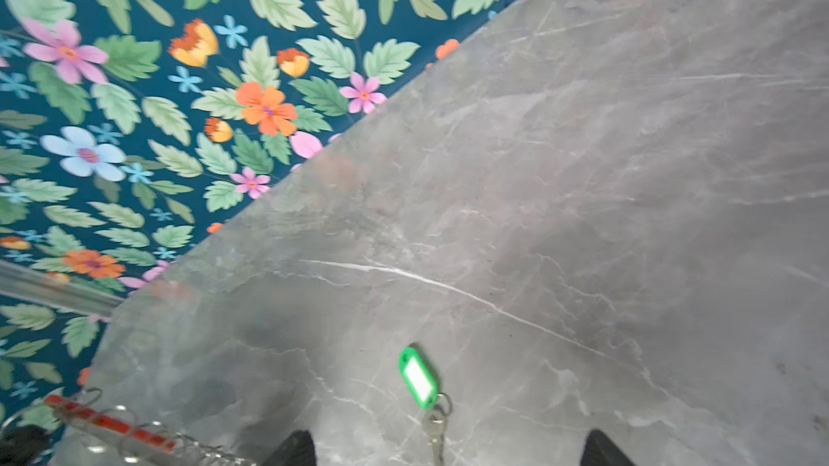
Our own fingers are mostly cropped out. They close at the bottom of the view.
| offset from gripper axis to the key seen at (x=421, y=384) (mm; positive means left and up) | (+12, -107) |
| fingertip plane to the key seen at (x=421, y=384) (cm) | 12 |
